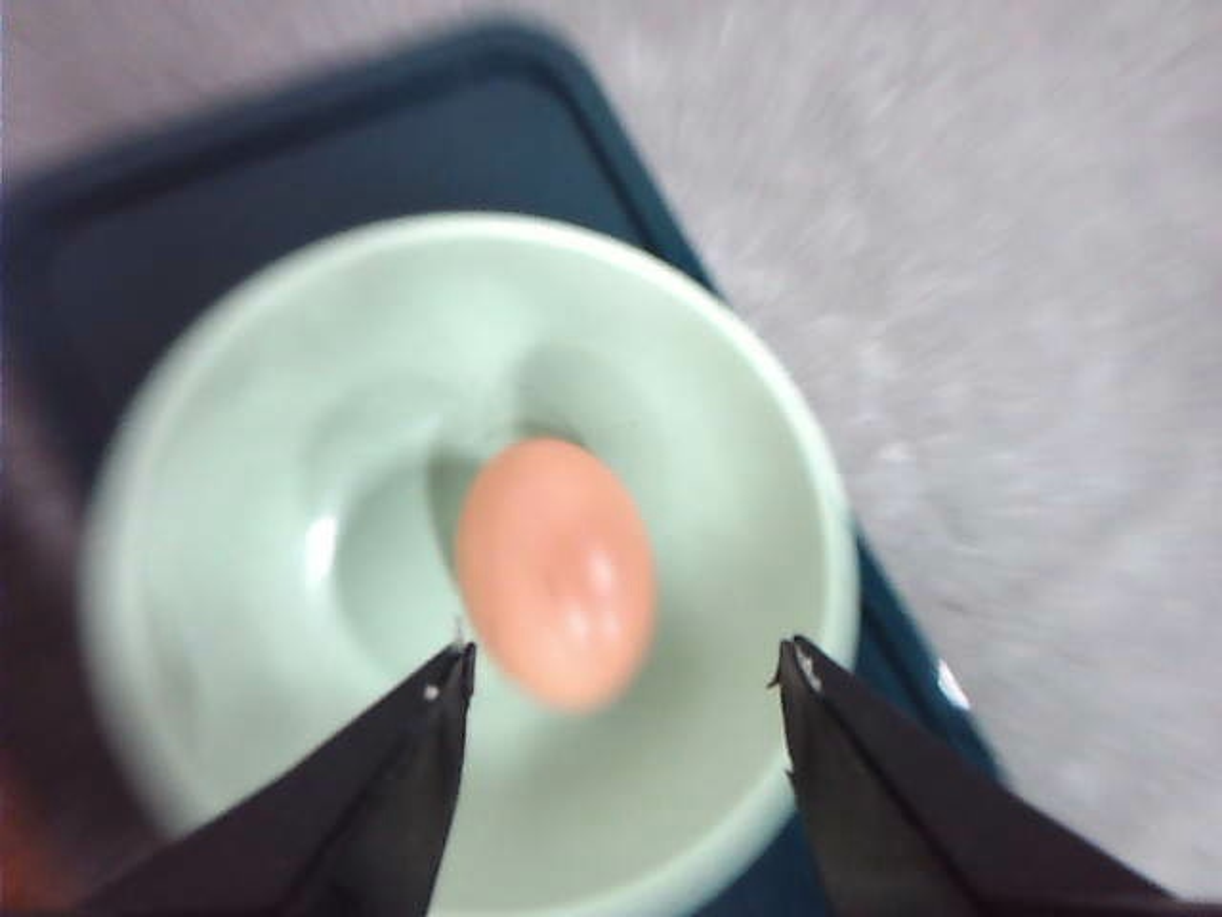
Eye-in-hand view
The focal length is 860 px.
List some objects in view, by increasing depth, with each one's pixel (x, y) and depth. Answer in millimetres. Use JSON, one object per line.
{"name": "light green bowl", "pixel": [273, 511], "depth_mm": 177}
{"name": "orange egg", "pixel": [556, 579], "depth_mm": 194}
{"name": "dark blue tray", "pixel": [107, 258], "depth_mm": 213}

